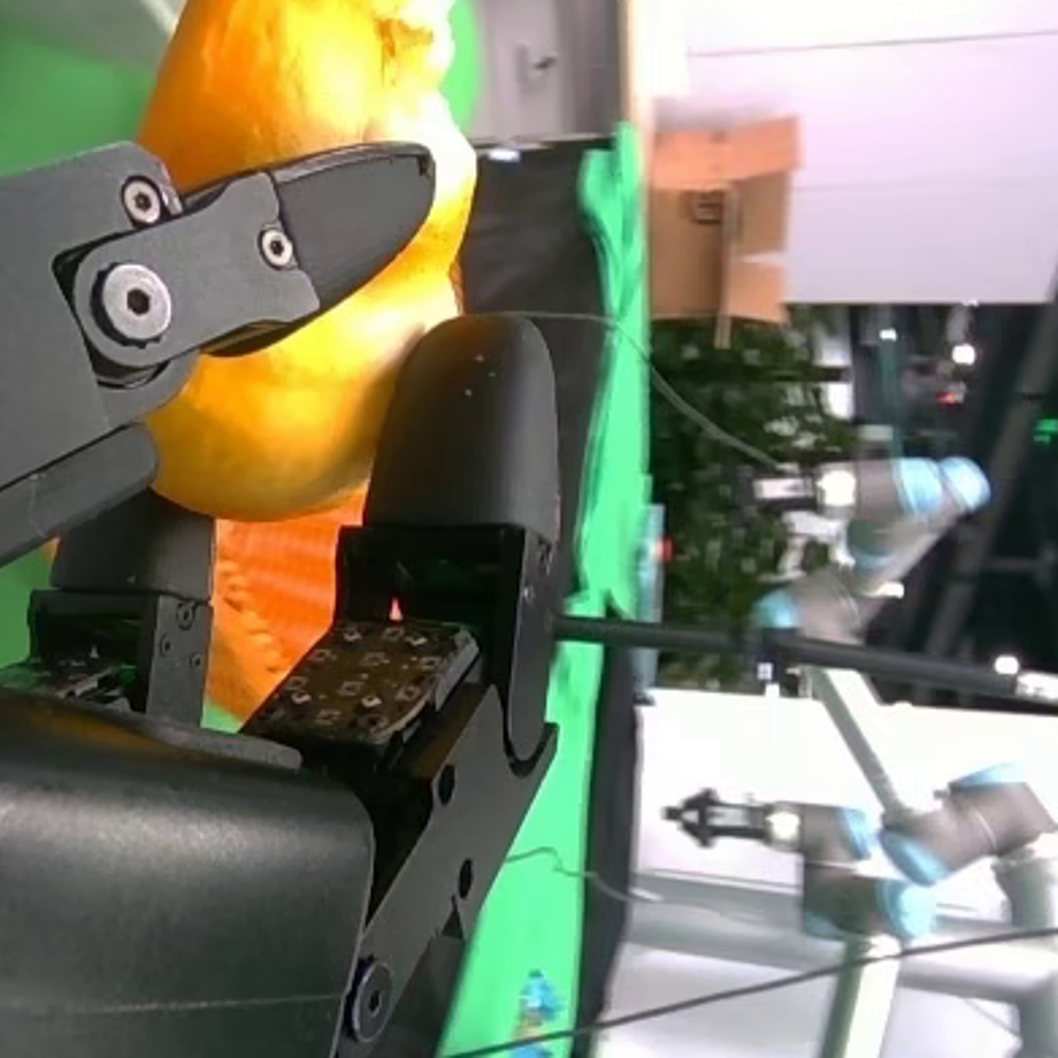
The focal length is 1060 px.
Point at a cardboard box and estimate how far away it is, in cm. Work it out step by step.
Pixel: (726, 174)
Endpoints: (725, 125), (725, 323)
Size in pixels = 323 - 125 = 198 px
Real size: about 43.2 cm
Depth = focal length * real size / size in pixels = 1060 * 43.2 / 198 = 231.3 cm
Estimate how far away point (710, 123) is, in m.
2.405
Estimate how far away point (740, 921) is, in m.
1.581
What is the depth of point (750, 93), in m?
2.344
